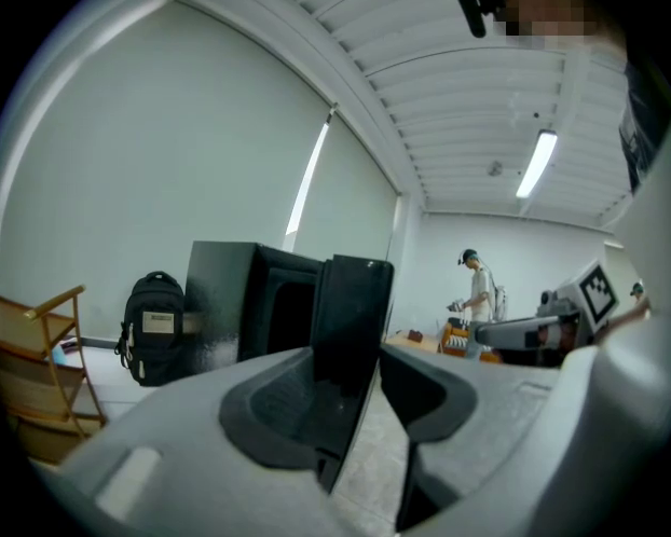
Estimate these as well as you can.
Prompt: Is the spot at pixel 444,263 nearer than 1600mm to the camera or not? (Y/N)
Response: N.

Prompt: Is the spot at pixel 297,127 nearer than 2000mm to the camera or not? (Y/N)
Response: Y.

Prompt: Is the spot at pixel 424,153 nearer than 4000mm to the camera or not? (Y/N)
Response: Y.

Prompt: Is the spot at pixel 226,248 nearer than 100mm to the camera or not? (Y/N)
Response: N.

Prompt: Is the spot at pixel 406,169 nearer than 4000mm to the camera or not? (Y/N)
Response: Y.

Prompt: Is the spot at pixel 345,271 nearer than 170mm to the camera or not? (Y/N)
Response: Y.

